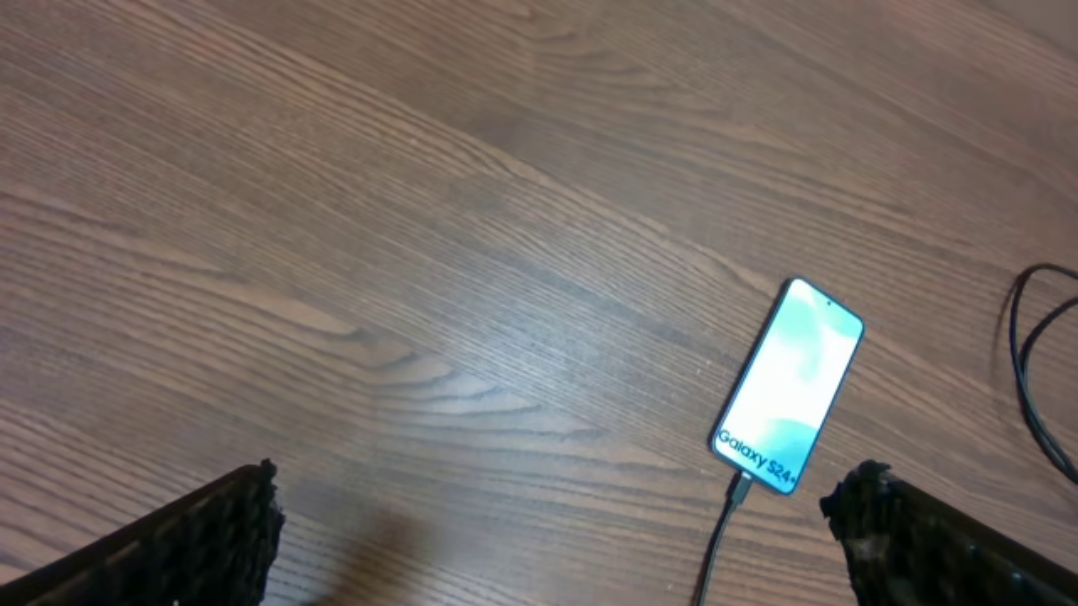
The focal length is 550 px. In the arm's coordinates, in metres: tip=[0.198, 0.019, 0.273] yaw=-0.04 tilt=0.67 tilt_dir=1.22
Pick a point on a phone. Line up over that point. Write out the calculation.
Phone: pixel (768, 426)
Spot straight below the gripper: (440, 424)
Gap right in the image ≈ 0.242 m
Gap up in the image ≈ -0.002 m
Image right, in the arm's axes = (cos(yaw), sin(yaw)) = (cos(-0.04), sin(-0.04)) = (0.999, -0.040)
Image up, in the arm's axes = (-sin(yaw), cos(yaw)) = (0.040, 0.999)
Move = gap right × image right + gap up × image up = 0.242 × (0.999, -0.040) + (-0.002) × (0.040, 0.999) = (0.242, -0.012) m
Goal = tip + move = (0.198, 0.019) + (0.242, -0.012) = (0.440, 0.007) m
Distance to move = √(0.242² + (-0.012)²) = 0.242 m
Lined up to begin with (within 0.02 m)? 0.242 ≥ 0.02, so no
